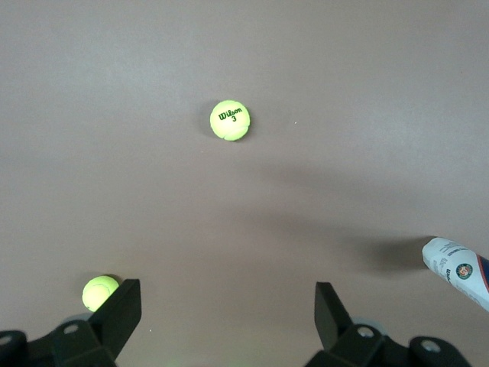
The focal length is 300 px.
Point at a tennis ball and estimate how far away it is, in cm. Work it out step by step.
Location: (230, 116)
Endpoints: (216, 106), (244, 134)
Apparent size = √((244 − 216)² + (134 − 106)²) = 40 px
Real size ≈ 6.6 cm
Depth = focal length × real size ÷ apparent size = 300 × 6.6 ÷ 40 = 49.5 cm
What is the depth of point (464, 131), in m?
0.569
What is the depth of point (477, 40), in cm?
53.6
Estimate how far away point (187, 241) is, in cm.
59.5
